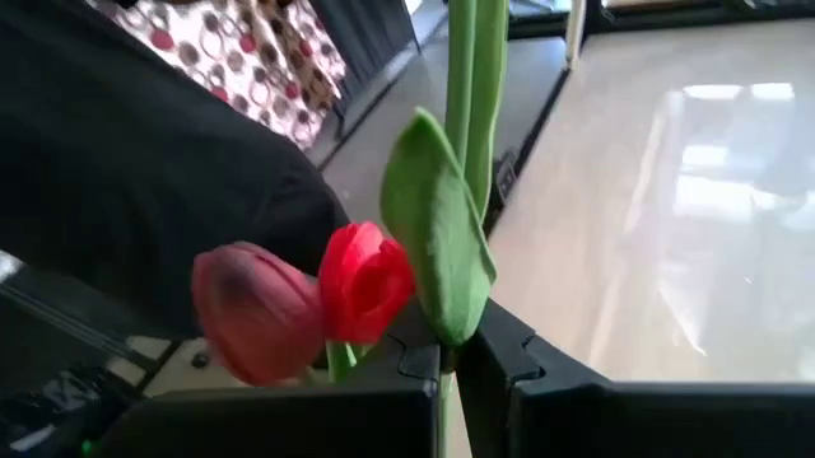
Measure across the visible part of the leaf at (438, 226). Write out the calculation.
Real span ≈ 1.5 cm
Edges: (401, 243), (475, 210)
Span in the image = √((475 - 401)² + (243 - 210)²) = 81 px
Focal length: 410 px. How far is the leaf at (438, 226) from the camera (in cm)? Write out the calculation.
Depth = focal length × real span / span in the image = 410 × 1.5 / 81 = 7.6 cm
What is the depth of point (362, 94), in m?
2.703
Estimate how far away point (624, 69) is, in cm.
66.5
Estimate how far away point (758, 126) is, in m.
0.504
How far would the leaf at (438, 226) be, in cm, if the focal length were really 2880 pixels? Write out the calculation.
Depth = focal length × real span / span in the image = 2880 × 1.5 / 81 = 53.3 cm
